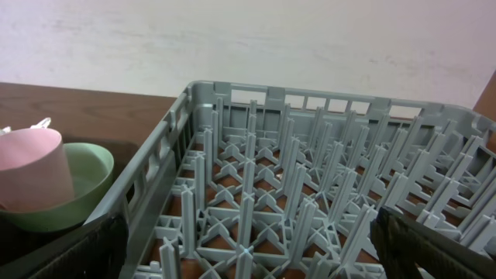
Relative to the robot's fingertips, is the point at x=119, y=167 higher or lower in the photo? higher
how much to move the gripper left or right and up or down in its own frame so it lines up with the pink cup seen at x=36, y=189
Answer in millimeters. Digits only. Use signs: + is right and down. [-204, 75]
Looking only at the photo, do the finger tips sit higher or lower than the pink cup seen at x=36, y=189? lower
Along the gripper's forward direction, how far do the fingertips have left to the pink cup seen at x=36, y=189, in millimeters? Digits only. 126
